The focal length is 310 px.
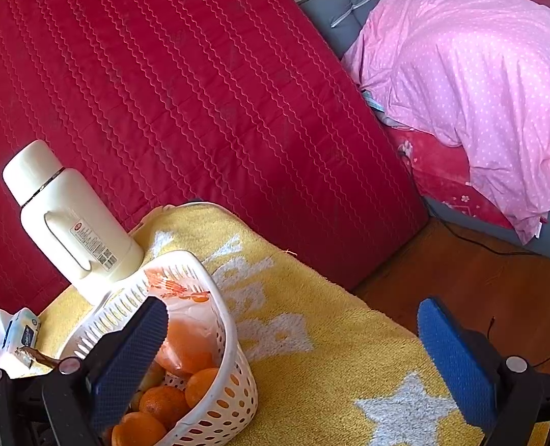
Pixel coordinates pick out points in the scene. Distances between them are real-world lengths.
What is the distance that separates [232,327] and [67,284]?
948mm

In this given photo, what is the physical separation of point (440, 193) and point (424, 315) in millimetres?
1071

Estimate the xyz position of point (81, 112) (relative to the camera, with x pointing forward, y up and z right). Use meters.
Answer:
(0.787, 0.332, -0.601)

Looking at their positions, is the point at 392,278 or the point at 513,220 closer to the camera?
the point at 513,220

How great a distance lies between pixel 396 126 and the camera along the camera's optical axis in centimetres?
109.5

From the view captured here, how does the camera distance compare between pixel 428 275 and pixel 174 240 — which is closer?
pixel 174 240

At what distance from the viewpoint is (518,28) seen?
54.2cm

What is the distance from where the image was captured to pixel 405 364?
0.518ft

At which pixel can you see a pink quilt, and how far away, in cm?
[471,57], 63.8 cm

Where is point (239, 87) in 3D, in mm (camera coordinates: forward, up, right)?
(919, 425, -115)

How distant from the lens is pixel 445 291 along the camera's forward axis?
910 millimetres

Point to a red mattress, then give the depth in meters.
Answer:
(140, 82), 0.832 meters

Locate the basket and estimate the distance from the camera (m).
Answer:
[222,412], 0.131 m

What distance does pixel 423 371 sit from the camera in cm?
14.9

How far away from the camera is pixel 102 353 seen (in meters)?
0.08

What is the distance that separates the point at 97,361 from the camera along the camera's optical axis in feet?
0.24

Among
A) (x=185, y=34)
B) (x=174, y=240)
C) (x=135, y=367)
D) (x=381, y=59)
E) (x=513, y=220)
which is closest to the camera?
(x=135, y=367)

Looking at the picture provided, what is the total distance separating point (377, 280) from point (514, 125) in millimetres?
725

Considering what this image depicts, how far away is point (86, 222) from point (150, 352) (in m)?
0.35

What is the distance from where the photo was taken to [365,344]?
184 mm
